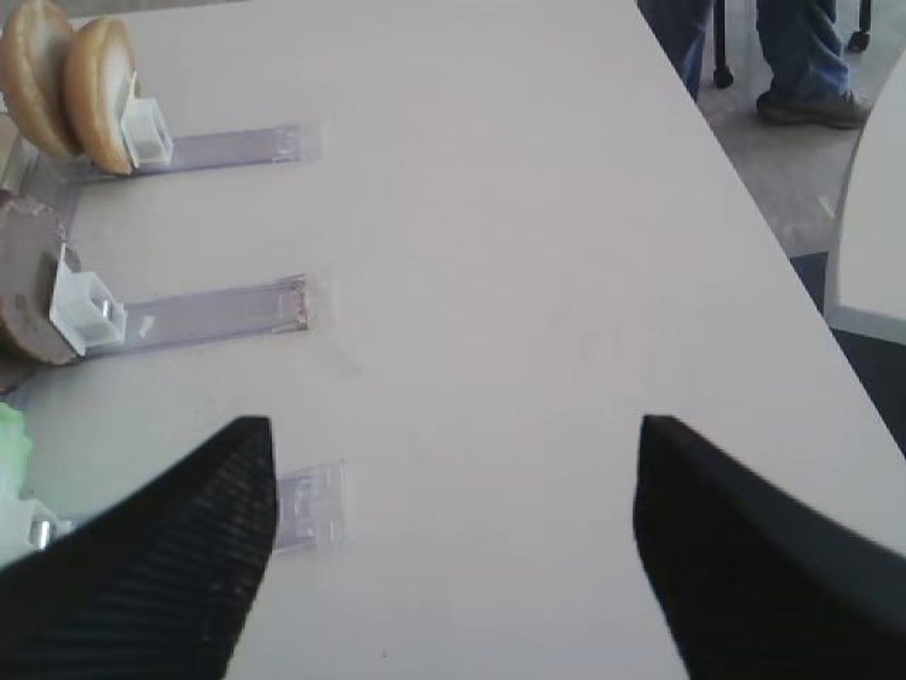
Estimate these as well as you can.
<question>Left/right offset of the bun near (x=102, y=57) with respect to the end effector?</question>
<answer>Left 209 millimeters.</answer>
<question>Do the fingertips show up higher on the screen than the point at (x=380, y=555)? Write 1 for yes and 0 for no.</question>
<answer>1.</answer>
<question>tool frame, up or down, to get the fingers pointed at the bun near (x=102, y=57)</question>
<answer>Up.</answer>
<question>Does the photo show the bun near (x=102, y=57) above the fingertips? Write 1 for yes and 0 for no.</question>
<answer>1.</answer>
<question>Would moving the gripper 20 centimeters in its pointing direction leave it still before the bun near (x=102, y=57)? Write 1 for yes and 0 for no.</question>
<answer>1</answer>
